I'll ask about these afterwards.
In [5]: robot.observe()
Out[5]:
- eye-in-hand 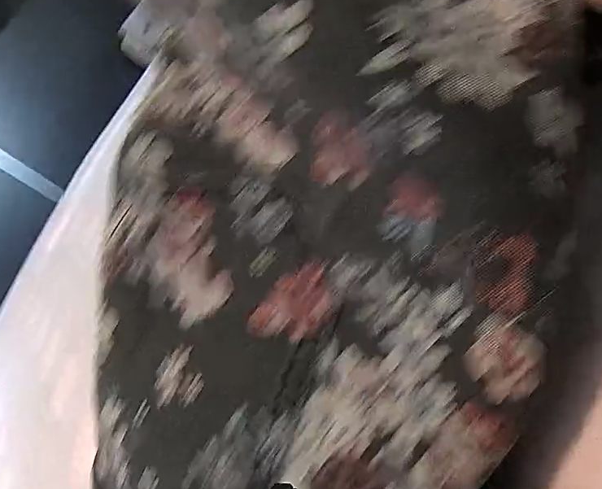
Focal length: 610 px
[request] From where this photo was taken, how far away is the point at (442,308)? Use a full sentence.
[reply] The point at (442,308) appears at a camera distance of 0.144 m.
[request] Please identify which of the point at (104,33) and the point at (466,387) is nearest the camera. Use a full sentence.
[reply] Looking at the point at (104,33) and the point at (466,387), what sits nearer the lens is the point at (466,387).
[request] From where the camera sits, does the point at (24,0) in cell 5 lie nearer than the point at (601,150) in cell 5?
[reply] No
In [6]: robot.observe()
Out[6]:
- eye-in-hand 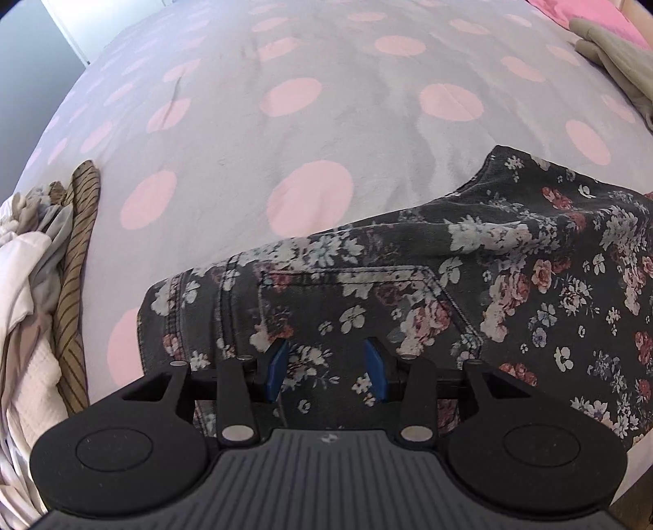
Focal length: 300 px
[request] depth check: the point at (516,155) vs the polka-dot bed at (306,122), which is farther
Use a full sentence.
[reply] Between the point at (516,155) and the polka-dot bed at (306,122), the one lying at greater depth is the polka-dot bed at (306,122).
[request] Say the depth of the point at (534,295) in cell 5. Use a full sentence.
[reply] Relative to the camera, the point at (534,295) in cell 5 sits at a depth of 0.135 m.
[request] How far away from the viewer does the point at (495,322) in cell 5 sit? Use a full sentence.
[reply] Along the camera's viewing axis, the point at (495,322) in cell 5 is 0.136 m out.
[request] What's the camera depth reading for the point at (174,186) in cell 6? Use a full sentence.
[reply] The distance between the camera and the point at (174,186) in cell 6 comes out to 0.272 m.
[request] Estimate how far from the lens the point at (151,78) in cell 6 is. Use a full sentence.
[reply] The picture puts the point at (151,78) in cell 6 at a depth of 0.401 m.
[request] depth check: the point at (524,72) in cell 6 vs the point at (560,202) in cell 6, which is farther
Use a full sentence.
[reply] Checking the point at (524,72) in cell 6 against the point at (560,202) in cell 6, the farther from the camera turns out to be the point at (524,72) in cell 6.
